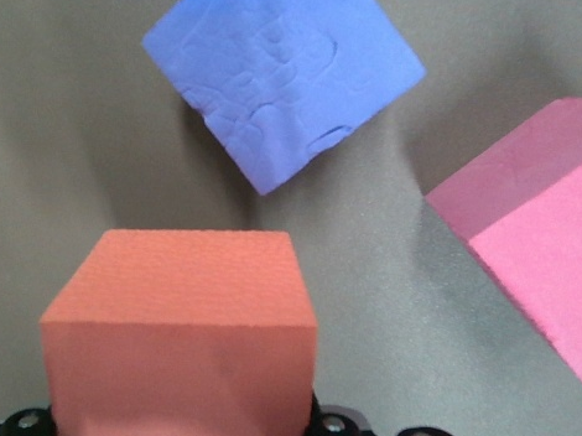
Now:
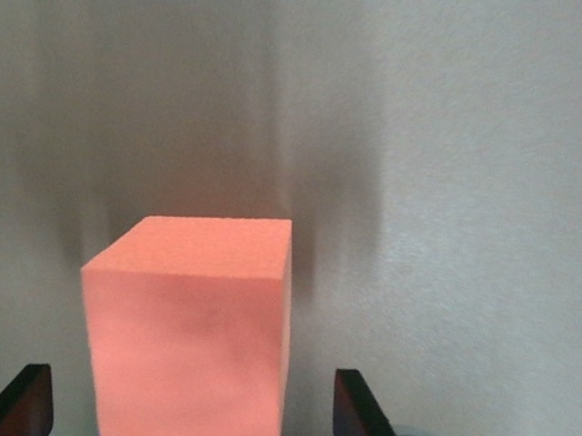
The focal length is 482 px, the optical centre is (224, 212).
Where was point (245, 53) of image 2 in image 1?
[43, 376]
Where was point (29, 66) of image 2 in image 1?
out of view
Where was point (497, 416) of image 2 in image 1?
out of view
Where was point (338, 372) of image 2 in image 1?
on the gripper
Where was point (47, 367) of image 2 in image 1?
on the gripper
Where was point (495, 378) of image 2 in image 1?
out of view
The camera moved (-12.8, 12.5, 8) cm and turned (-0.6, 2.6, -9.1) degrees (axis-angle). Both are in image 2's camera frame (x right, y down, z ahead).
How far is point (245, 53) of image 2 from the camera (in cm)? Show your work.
Same point in image 1: (43, 376)
Lens distortion: small
Corrected for the turn = (43, 376) rotated by (0.6, -2.6, 9.1) degrees = (-6, 341)
Disparity in y = 341 - 53 = 288 px
Pixels from centre = 341 - 212 = 129 px
Depth = (focal length · move down - pixels from centre · move ahead) / disparity = (482 · 12.5 - 129 · 8) / 288 = (6025 - 1032) / 288 = 4993 / 288 = 17.3 cm
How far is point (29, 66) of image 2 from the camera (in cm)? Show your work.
Same point in image 1: out of view, so can't triangulate
Depth by eye ≈ 18.8 cm
